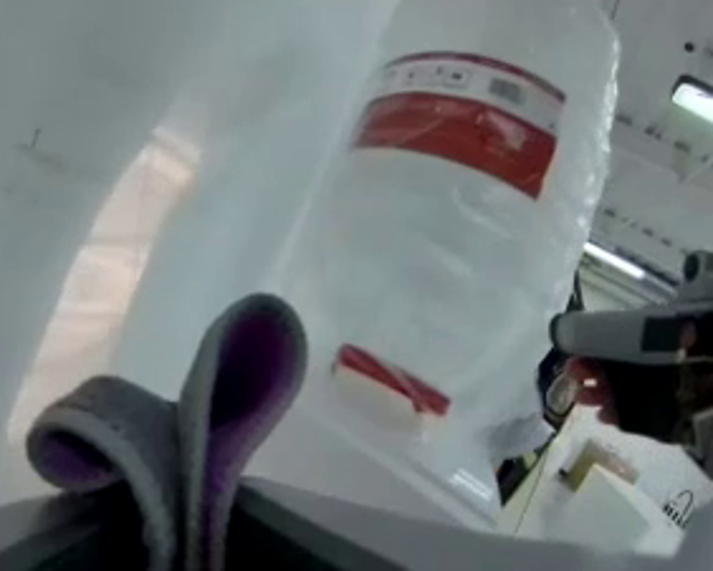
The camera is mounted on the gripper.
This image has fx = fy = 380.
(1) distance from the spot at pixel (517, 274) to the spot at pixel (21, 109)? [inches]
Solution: Approximately 17.6 inches.
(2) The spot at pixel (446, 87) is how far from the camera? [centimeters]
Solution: About 34.0 centimeters from the camera.
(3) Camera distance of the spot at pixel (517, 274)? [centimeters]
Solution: Close to 32.3 centimeters.
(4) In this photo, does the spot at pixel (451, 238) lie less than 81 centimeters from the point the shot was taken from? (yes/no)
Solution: Yes.
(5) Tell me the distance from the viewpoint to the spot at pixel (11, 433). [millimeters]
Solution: That's 303 millimeters.
